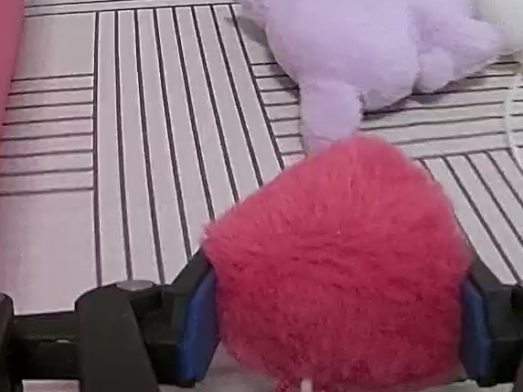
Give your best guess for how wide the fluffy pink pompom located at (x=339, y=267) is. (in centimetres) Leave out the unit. 5.3
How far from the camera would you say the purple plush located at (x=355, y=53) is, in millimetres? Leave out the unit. 274
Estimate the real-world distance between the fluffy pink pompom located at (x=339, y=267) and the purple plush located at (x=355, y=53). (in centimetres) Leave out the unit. 15.3
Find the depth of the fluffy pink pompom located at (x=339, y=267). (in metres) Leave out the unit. 0.130
